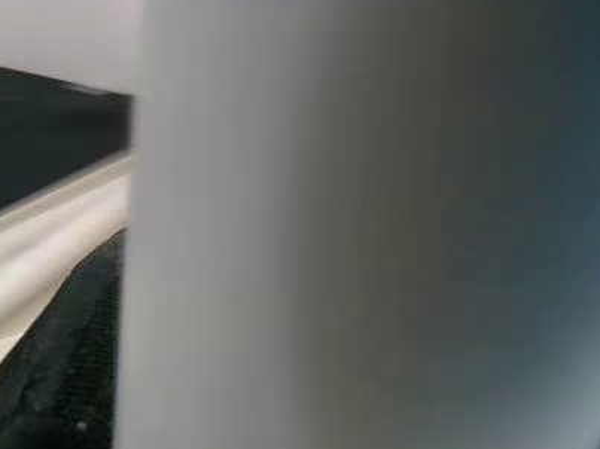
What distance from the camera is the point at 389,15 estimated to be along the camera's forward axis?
60 millimetres

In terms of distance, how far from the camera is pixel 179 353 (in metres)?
0.069

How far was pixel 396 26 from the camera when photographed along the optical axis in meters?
0.059

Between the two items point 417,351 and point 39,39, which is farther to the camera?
point 39,39

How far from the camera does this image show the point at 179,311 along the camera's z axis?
71mm

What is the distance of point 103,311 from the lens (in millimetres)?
71

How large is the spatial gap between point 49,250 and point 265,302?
1.193ft

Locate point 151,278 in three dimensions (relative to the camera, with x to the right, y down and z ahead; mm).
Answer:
(-19, 7, 77)

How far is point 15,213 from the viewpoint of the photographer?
44.5 cm

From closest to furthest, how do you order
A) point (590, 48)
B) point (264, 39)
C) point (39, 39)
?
point (590, 48) → point (264, 39) → point (39, 39)

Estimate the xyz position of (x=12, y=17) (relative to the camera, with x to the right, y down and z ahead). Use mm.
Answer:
(-403, -290, 792)

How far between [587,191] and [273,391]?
3.9 cm

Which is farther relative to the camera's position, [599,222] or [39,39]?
[39,39]

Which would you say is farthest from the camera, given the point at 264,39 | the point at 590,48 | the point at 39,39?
the point at 39,39

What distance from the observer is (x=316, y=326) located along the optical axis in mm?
61

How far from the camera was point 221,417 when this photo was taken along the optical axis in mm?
69

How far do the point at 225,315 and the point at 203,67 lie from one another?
0.048 meters

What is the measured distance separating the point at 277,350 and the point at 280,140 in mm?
22

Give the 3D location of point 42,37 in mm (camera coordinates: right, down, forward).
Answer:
(-363, -262, 803)

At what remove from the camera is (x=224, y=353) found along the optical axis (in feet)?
0.215

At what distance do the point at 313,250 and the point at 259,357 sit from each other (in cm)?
1.3

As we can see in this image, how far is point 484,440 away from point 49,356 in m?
0.050
